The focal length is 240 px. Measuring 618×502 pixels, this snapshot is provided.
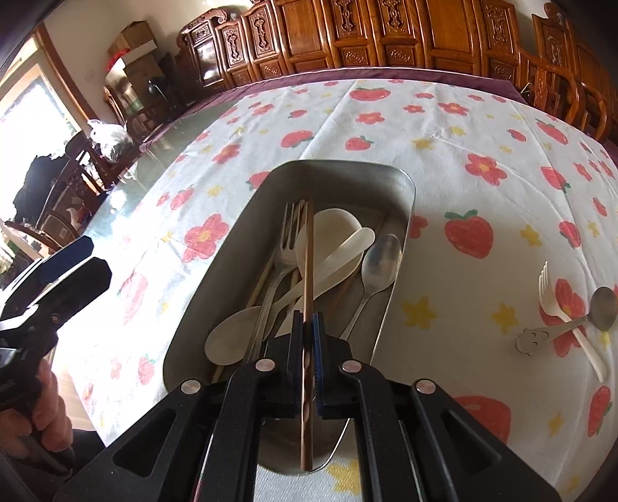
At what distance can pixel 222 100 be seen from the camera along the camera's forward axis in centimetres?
103.5

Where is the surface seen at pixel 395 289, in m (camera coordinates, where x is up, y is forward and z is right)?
(-0.022, 0.169, 0.066)

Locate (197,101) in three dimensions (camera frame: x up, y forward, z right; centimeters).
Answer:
(114.3, 128.8, -79.3)

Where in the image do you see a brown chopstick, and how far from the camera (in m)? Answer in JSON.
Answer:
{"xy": [309, 263], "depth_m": 0.147}

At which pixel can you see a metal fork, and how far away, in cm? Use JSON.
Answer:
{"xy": [287, 236], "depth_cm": 20.6}

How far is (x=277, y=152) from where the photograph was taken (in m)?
0.312

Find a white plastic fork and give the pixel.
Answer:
(556, 304)

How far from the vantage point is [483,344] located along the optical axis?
0.127 meters

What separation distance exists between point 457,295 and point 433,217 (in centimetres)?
7.7

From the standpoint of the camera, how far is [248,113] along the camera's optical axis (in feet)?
1.488

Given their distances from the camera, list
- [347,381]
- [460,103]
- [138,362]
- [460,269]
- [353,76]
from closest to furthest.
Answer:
1. [347,381]
2. [460,269]
3. [138,362]
4. [460,103]
5. [353,76]

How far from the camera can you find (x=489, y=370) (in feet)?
0.380

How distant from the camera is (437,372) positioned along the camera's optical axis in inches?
5.11

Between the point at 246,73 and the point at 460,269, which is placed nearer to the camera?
the point at 460,269

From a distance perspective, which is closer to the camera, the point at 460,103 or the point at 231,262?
the point at 231,262

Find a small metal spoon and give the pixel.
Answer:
[602, 309]

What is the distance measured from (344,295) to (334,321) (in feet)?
0.069

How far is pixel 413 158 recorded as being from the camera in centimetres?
23.6

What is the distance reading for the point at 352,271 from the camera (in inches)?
6.63

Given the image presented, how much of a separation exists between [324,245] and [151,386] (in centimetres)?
21.9

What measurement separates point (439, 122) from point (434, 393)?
354 mm
